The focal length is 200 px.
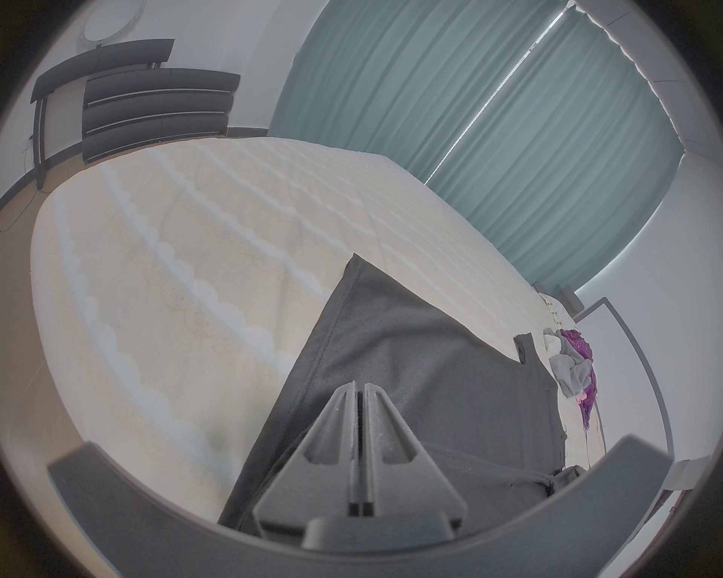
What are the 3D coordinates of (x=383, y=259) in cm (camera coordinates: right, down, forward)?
(3.2, -4.1, 27.0)

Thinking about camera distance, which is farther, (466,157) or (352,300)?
(466,157)

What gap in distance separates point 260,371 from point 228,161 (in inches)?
12.59

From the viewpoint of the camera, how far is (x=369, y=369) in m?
0.15

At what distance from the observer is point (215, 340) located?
110 millimetres

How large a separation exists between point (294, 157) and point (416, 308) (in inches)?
15.72

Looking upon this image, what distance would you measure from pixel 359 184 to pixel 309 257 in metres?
0.32

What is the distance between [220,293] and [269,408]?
0.09 meters

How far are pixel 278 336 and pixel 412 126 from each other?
66.95 inches

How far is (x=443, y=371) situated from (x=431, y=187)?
1.50 metres

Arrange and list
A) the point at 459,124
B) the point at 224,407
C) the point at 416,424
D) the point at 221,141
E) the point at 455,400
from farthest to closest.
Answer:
1. the point at 459,124
2. the point at 221,141
3. the point at 455,400
4. the point at 416,424
5. the point at 224,407

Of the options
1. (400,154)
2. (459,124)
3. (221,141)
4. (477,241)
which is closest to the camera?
(221,141)

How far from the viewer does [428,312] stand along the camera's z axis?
0.23 m

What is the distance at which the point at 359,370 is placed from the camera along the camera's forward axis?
14.5cm

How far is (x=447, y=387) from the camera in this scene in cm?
17.5

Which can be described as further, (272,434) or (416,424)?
(416,424)

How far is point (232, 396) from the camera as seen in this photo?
0.318 ft

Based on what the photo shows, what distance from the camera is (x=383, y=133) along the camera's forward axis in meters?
1.29

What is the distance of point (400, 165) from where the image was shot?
4.483 feet

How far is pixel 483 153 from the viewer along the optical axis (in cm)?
104.1

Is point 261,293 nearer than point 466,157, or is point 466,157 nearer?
point 261,293

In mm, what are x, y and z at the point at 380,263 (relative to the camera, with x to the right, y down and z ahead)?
(28, -34, 261)

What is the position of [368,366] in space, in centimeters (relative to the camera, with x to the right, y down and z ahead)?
(0.7, 6.2, 15.2)
